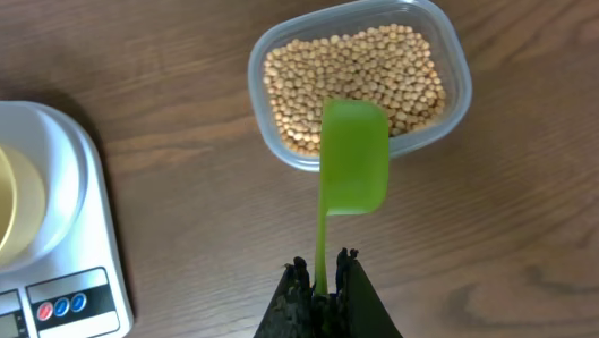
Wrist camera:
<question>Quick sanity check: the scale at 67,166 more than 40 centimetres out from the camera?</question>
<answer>No</answer>
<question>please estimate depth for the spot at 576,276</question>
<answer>31.2 centimetres</answer>
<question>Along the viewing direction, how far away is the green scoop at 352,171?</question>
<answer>10.7 centimetres</answer>
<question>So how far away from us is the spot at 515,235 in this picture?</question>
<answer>31.9 centimetres</answer>
